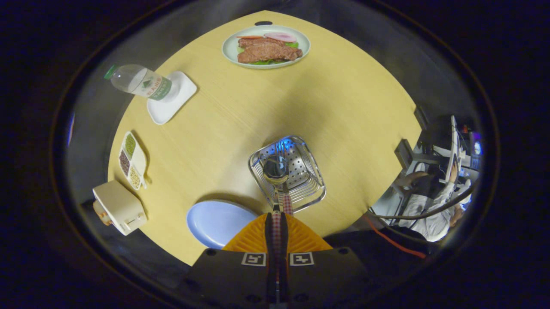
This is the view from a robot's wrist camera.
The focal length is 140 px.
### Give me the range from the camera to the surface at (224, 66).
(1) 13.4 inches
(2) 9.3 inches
2

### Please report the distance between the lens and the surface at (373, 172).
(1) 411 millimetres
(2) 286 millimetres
2

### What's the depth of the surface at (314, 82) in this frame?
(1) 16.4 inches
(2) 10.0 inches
2

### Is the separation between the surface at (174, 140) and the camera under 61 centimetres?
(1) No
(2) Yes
2

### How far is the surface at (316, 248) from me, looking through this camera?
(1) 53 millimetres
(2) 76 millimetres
2

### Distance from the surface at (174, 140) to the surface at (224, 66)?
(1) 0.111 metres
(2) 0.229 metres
2

